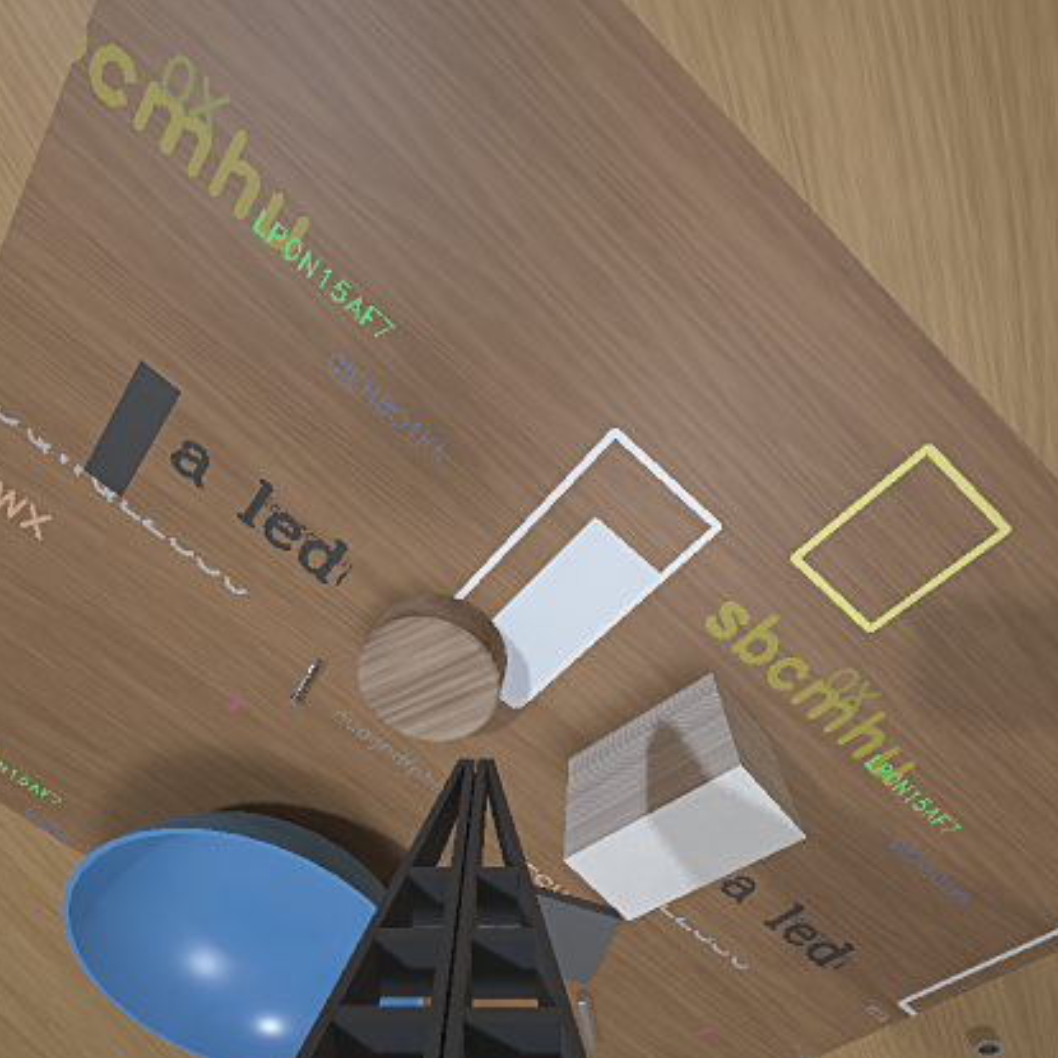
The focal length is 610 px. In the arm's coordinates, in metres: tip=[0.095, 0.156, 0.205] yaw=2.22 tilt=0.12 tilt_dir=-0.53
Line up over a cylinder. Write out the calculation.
Cylinder: at (434, 666)
Going straight down, the gripper lands at: (527, 567)
Error right in the image: about -0.033 m
Error up in the image: about -0.032 m
Image right, in the arm's axes = (cos(yaw), sin(yaw)) = (cos(2.22), sin(2.22)) = (-0.605, 0.797)
Image up, in the arm's axes = (-sin(yaw), cos(yaw)) = (-0.797, -0.605)
Move = error right * image right + error up * image up = -0.033 * (-0.605, 0.797) + (-0.032) * (-0.797, -0.605) = (0.045, -0.007) m
Goal = tip + move = (0.095, 0.156) + (0.045, -0.007) = (0.140, 0.149) m
Distance to move = sqrt(0.045^2 + (-0.007)^2) = 0.046 m
Lined up to begin with (within 0.02 m)? 0.046 >= 0.02, so no
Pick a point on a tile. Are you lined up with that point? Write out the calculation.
Tile: at (577, 931)
Going straight down, the gripper lands at: (527, 567)
Error right in the image: about 0.023 m
Error up in the image: about -0.191 m
Image right, in the arm's axes = (cos(yaw), sin(yaw)) = (cos(2.22), sin(2.22)) = (-0.605, 0.797)
Image up, in the arm's axes = (-sin(yaw), cos(yaw)) = (-0.797, -0.605)
Move = error right * image right + error up * image up = 0.023 * (-0.605, 0.797) + (-0.191) * (-0.797, -0.605) = (0.138, 0.134) m
Goal = tip + move = (0.095, 0.156) + (0.138, 0.134) = (0.233, 0.290) m
Distance to move = sqrt(0.138^2 + 0.134^2) = 0.192 m
Lined up (within 0.02 m)? 0.192 >= 0.02, so no
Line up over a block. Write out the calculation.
Block: at (676, 801)
Going straight down, the gripper lands at: (527, 567)
Error right in the image: about 0.053 m
Error up in the image: about -0.059 m
Image right, in the arm's axes = (cos(yaw), sin(yaw)) = (cos(2.22), sin(2.22)) = (-0.605, 0.797)
Image up, in the arm's axes = (-sin(yaw), cos(yaw)) = (-0.797, -0.605)
Move = error right * image right + error up * image up = 0.053 * (-0.605, 0.797) + (-0.059) * (-0.797, -0.605) = (0.015, 0.078) m
Goal = tip + move = (0.095, 0.156) + (0.015, 0.078) = (0.110, 0.234) m
Distance to move = sqrt(0.015^2 + 0.078^2) = 0.079 m
Lined up to begin with (within 0.02 m)? 0.079 >= 0.02, so no
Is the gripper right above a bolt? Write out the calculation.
Bolt: at (304, 681)
Going straight down, the gripper lands at: (527, 567)
Error right in the image: about -0.095 m
Error up in the image: about -0.055 m
Image right, in the arm's axes = (cos(yaw), sin(yaw)) = (cos(2.22), sin(2.22)) = (-0.605, 0.797)
Image up, in the arm's axes = (-sin(yaw), cos(yaw)) = (-0.797, -0.605)
Move = error right * image right + error up * image up = -0.095 * (-0.605, 0.797) + (-0.055) * (-0.797, -0.605) = (0.101, -0.042) m
Goal = tip + move = (0.095, 0.156) + (0.101, -0.042) = (0.196, 0.114) m
Distance to move = sqrt(0.101^2 + (-0.042)^2) = 0.109 m
Lined up (within 0.02 m)? 0.109 >= 0.02, so no
